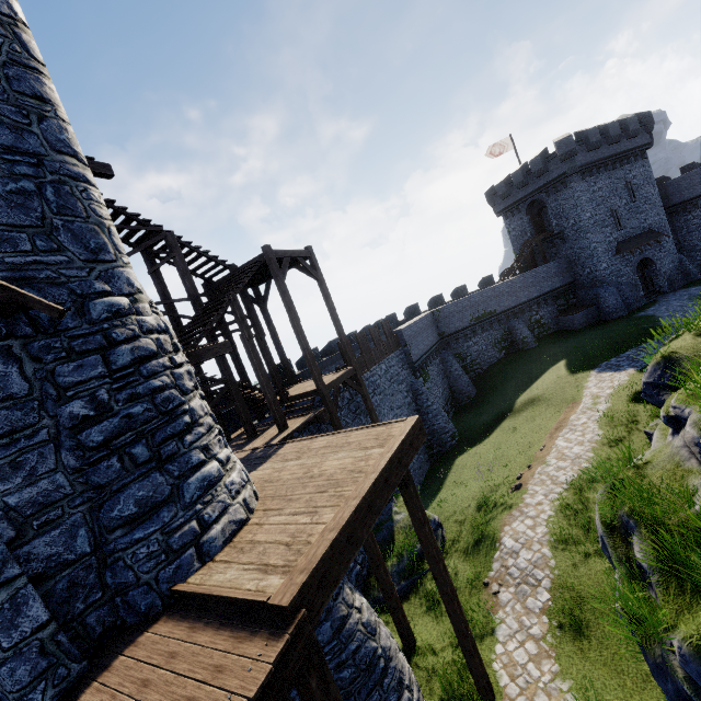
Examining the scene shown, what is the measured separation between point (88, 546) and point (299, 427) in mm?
7394

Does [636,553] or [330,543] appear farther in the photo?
[636,553]

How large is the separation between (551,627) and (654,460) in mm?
4819

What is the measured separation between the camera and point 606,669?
713 centimetres

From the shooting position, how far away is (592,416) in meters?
16.6

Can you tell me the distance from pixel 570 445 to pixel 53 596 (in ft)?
55.5

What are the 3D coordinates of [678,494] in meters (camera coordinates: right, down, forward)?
(5.39, 2.37, 5.76)

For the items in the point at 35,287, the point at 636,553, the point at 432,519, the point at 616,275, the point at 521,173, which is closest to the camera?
the point at 35,287

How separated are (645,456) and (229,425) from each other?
1434cm

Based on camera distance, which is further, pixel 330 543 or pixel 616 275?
pixel 616 275

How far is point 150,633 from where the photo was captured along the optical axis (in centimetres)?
454

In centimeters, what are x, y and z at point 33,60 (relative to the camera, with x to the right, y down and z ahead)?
(-546, -499, 603)

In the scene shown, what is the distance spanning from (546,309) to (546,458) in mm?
24974

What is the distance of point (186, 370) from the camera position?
266 inches

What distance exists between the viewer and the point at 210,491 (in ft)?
19.9

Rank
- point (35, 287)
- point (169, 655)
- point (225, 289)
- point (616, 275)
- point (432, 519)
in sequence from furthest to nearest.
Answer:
point (616, 275) → point (432, 519) → point (225, 289) → point (35, 287) → point (169, 655)

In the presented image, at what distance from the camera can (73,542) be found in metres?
4.72

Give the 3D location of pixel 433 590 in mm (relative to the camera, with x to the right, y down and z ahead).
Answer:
(2697, 7840, 11430)

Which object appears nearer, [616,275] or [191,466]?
[191,466]

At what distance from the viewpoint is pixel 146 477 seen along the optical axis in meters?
5.54

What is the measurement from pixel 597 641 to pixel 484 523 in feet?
18.2

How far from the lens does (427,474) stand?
2227cm

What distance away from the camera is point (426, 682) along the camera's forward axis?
826 centimetres
